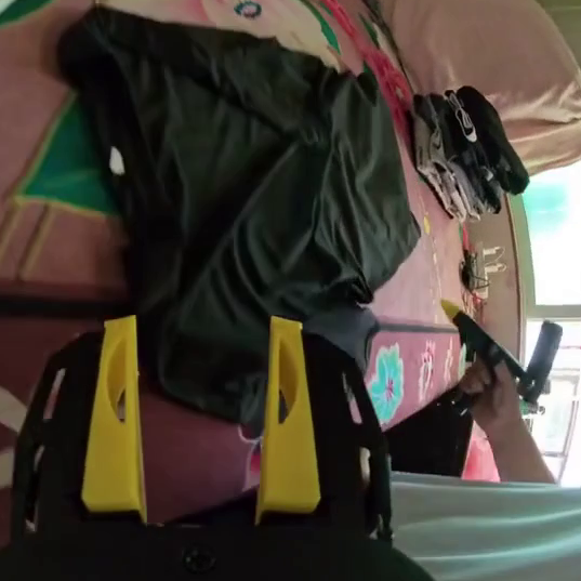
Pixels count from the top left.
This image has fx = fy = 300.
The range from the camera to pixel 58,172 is 0.15 meters.
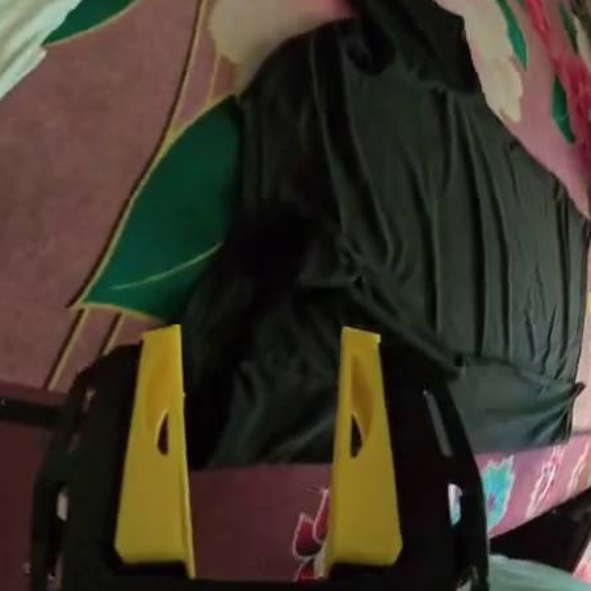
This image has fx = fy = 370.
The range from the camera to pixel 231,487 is 0.22 meters.
